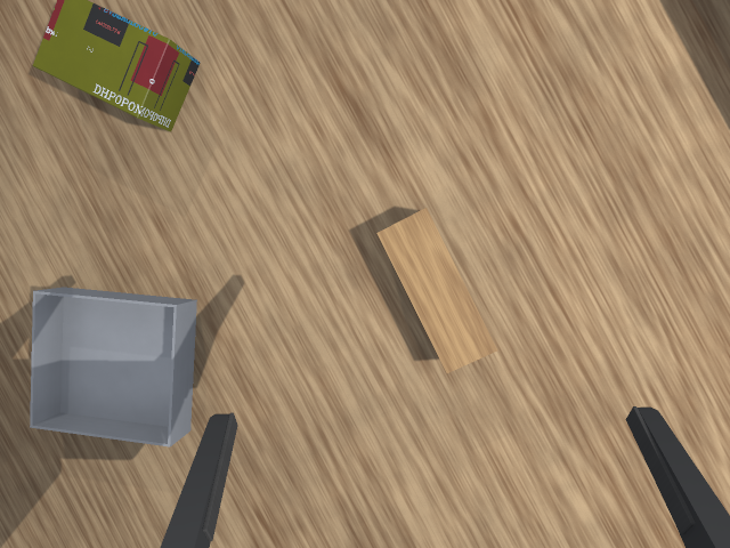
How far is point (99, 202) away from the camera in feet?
1.666

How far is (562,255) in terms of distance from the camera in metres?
0.448

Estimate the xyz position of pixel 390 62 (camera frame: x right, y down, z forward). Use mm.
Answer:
(24, -199, 458)

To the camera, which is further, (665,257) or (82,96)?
(82,96)

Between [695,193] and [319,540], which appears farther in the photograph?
[319,540]

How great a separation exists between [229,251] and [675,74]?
17.37 inches

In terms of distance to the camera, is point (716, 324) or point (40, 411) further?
point (40, 411)

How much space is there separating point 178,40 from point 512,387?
0.472m

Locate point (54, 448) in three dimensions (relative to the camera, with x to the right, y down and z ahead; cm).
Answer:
(-34.1, 19.1, 53.4)

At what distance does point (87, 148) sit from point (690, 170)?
58.3 cm

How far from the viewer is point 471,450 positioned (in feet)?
1.547

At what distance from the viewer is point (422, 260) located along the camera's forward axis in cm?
41.3

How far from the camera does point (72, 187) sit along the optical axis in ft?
1.676

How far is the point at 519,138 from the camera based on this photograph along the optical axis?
44.7cm

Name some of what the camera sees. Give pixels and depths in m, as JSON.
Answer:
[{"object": "block", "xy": [437, 290], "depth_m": 0.413}, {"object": "box", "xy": [116, 62], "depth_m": 0.434}, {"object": "tray", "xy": [112, 364], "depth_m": 0.515}]

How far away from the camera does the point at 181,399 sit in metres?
0.486

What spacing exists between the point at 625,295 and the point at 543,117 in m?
0.179

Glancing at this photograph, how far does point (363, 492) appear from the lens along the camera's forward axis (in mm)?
489
